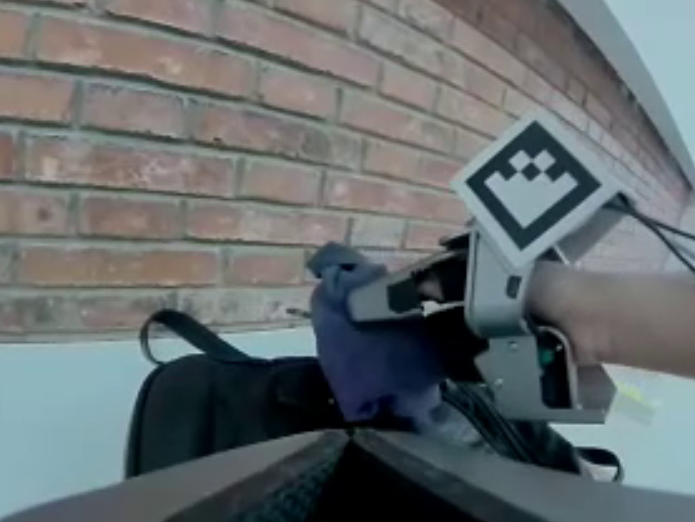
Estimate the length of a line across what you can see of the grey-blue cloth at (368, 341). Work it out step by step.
Actual size ~ 15.3 cm
Edges: (321, 247), (406, 418)
Size in pixels = sqrt((406 - 321)**2 + (418 - 247)**2) = 191 px
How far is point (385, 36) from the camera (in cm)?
49.3
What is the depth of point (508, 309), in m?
0.175
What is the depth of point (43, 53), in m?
0.289
